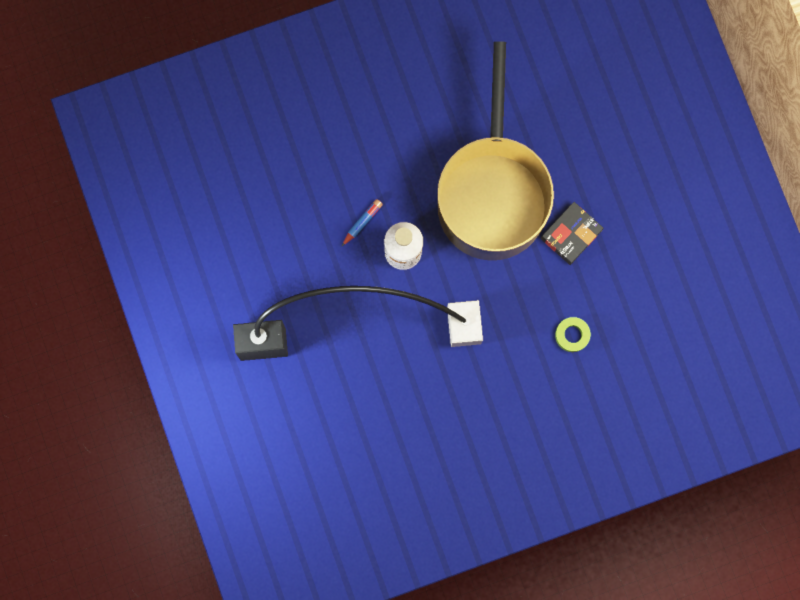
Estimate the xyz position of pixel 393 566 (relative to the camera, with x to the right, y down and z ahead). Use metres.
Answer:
(-0.011, 0.463, 3.108)

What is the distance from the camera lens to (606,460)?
10.294 ft

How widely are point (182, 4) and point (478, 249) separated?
1.31 meters

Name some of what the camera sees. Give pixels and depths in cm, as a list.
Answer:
- box (572, 233): 316.7 cm
- pot (494, 187): 320.4 cm

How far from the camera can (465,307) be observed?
10.217 feet

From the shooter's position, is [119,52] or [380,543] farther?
[119,52]

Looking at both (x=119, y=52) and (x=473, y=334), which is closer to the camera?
(x=473, y=334)

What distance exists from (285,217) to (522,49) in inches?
20.78

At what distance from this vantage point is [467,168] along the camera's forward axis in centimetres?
320.9

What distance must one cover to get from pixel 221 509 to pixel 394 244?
55.3 centimetres

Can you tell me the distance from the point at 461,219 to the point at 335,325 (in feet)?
0.96

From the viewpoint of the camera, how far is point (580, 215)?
3.17m

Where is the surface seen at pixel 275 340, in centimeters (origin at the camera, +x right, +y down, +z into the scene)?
(-21.2, 6.9, 304.4)

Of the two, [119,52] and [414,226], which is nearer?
[414,226]

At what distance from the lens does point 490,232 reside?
125.66 inches

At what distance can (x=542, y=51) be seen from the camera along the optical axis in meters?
3.25

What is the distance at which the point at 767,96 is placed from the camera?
3.10 metres

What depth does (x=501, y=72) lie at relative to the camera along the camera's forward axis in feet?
10.17
